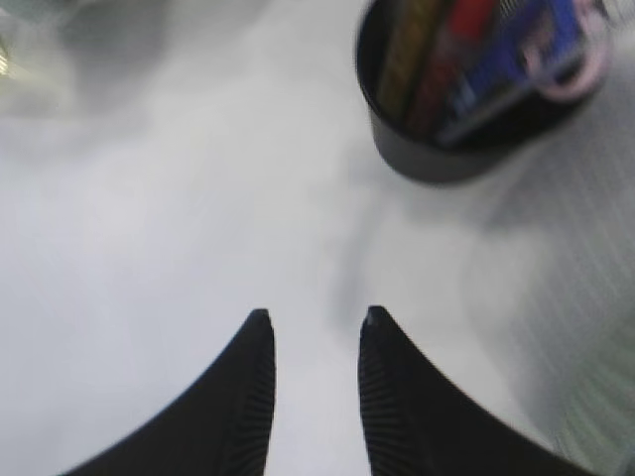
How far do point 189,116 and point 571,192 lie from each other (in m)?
0.21

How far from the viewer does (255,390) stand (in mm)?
89

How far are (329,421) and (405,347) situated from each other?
19.1 centimetres

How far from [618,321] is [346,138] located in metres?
0.16

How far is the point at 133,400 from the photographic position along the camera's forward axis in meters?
0.28

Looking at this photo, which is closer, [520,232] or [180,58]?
[520,232]

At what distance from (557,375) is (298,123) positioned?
18.9cm

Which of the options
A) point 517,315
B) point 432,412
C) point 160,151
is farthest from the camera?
point 160,151

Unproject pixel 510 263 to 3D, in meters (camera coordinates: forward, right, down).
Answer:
(0.252, 0.098, 0.023)

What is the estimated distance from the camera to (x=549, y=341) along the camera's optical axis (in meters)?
0.25

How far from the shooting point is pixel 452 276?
0.26m

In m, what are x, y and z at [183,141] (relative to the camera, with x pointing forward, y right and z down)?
(0.287, -0.081, -0.046)

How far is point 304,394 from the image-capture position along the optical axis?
0.881ft

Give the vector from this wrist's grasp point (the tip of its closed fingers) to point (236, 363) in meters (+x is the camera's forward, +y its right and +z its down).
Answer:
(-0.031, -0.014, 0.001)

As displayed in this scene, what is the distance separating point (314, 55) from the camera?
0.28 meters

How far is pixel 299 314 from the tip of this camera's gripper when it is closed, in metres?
0.15

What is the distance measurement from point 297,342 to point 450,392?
0.644ft

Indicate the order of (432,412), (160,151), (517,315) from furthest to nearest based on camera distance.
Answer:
(160,151), (517,315), (432,412)

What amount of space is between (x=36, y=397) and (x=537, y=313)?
291mm

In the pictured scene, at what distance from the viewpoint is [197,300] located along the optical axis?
0.28 meters

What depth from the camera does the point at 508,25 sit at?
0.529 ft

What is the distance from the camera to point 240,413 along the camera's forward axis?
0.07m

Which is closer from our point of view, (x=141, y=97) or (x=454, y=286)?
(x=454, y=286)

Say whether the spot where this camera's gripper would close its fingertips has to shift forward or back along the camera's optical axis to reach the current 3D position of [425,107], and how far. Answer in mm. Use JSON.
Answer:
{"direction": "forward", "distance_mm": 95}

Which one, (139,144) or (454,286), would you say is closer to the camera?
(454,286)

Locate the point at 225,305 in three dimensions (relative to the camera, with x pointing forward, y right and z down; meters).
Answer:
(0.277, -0.054, 0.049)

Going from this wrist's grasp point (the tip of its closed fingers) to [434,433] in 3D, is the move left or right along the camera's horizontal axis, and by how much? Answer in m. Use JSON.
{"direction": "right", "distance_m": 0.017}
